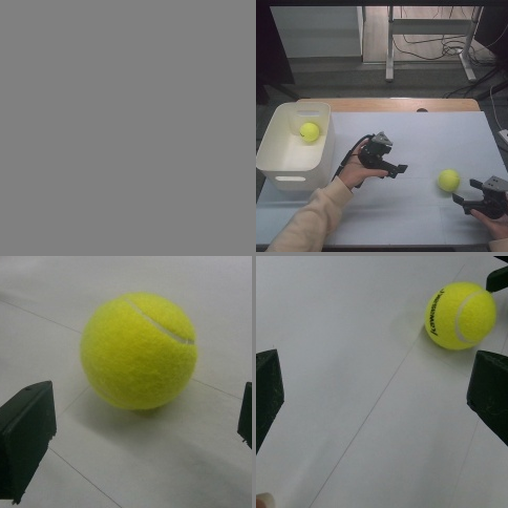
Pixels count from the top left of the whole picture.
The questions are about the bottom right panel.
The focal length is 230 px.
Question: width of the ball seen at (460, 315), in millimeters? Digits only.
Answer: 64

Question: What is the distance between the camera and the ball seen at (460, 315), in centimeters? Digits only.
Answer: 20.5

